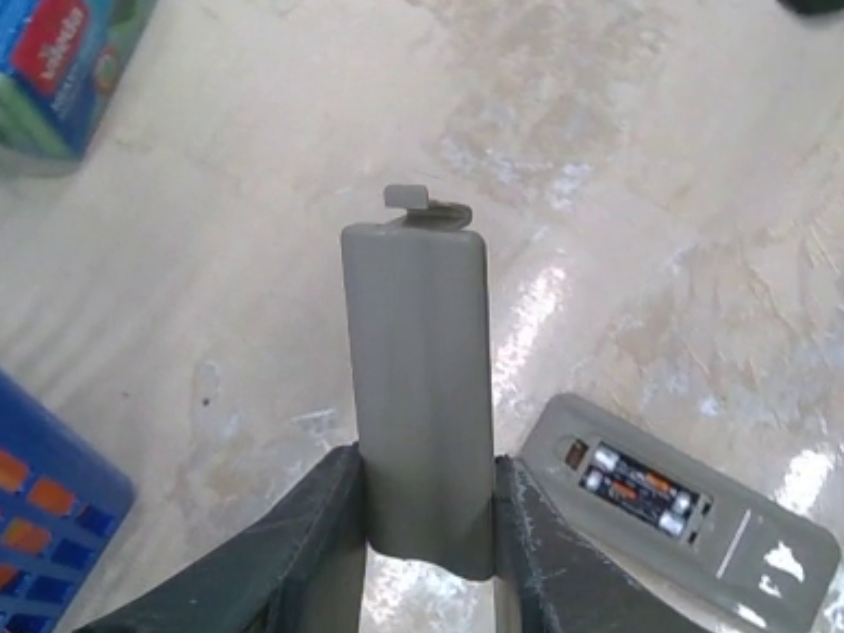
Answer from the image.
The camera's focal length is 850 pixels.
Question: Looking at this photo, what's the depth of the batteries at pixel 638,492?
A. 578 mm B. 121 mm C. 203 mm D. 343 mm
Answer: D.

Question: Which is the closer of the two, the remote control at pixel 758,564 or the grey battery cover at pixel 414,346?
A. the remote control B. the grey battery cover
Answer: B.

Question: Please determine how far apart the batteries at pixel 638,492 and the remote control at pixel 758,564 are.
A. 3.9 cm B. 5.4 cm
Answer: B.

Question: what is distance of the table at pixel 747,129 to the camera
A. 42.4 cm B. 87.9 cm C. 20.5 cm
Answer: A.

